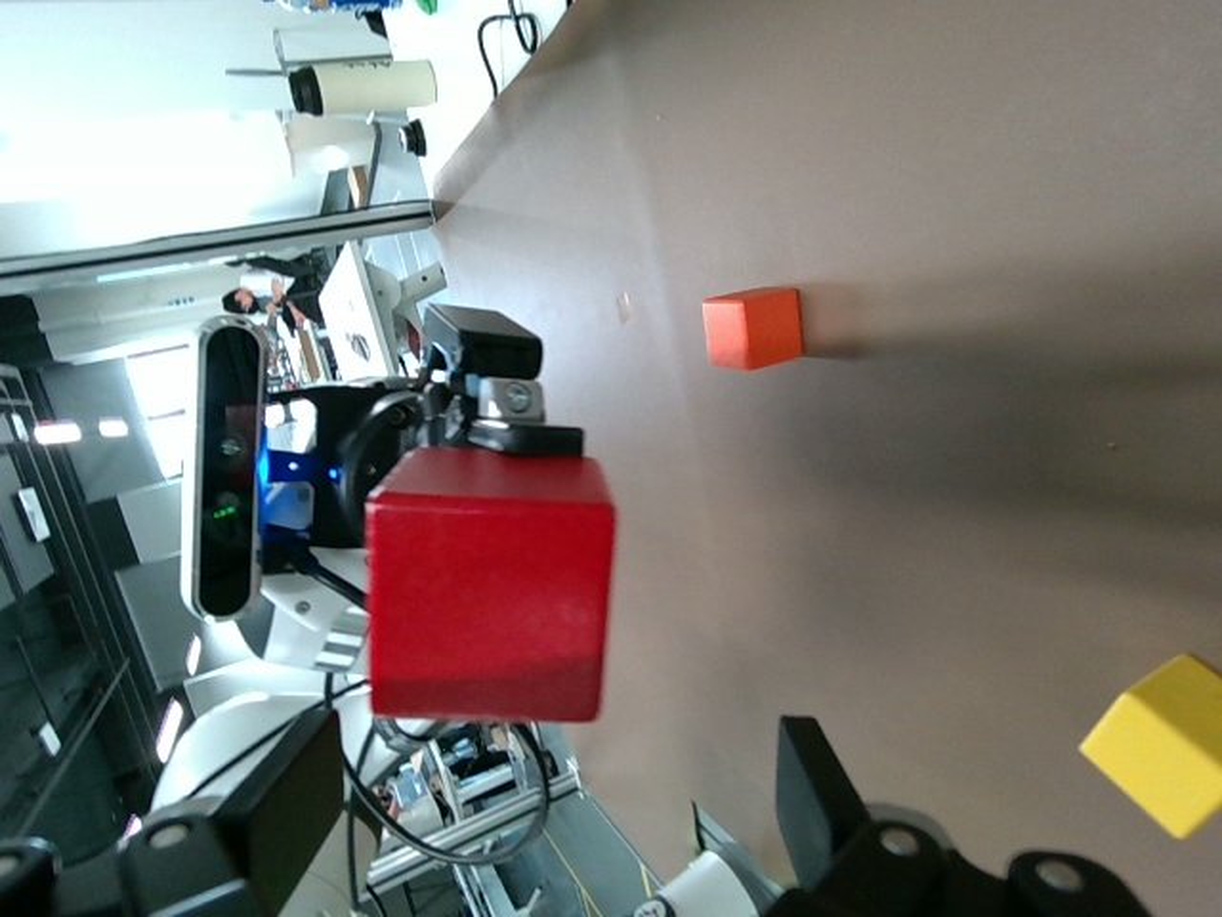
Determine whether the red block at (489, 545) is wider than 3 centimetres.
yes
